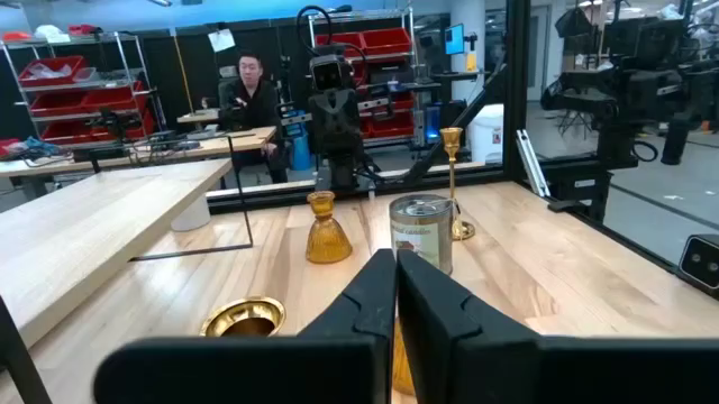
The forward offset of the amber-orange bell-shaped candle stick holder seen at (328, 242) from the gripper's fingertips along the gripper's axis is 36.6 centimetres.
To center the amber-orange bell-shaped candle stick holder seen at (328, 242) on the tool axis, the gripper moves 5.9 centimetres left and 16.8 centimetres down.
